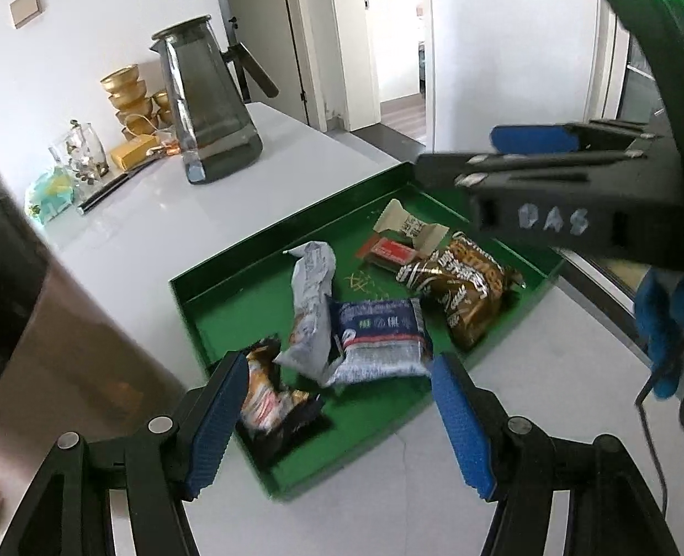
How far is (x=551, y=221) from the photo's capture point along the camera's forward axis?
0.08 metres

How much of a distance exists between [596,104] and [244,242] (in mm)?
1188

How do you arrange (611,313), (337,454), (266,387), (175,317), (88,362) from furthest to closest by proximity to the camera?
(611,313), (175,317), (266,387), (337,454), (88,362)

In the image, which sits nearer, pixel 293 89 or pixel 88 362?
pixel 88 362

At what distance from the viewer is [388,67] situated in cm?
224.3

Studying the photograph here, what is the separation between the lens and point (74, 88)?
53.2cm

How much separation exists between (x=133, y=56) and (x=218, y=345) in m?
0.78

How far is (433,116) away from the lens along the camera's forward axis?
1.49 metres

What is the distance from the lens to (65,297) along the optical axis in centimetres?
12.9

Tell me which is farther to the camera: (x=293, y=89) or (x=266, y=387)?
(x=293, y=89)

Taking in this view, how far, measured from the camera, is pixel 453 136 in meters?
1.46

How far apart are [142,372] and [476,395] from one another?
0.19 metres

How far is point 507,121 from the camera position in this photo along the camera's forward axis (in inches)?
44.77

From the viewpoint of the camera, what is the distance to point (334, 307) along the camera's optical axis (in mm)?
257

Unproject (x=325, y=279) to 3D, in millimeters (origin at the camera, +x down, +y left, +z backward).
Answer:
(1, 13, -277)

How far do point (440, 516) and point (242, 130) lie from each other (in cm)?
52.4

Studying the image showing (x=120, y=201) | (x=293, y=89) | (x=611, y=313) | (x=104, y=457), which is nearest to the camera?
(x=104, y=457)

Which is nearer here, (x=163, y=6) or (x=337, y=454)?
(x=337, y=454)

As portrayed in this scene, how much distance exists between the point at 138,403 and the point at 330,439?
129 millimetres

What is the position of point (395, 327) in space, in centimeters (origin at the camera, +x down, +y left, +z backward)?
(3.4, -3.6, -22.7)

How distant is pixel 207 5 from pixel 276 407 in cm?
90.4

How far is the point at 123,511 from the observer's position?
0.539 feet

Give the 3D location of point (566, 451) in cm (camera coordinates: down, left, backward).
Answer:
(4.5, -5.7, -6.4)
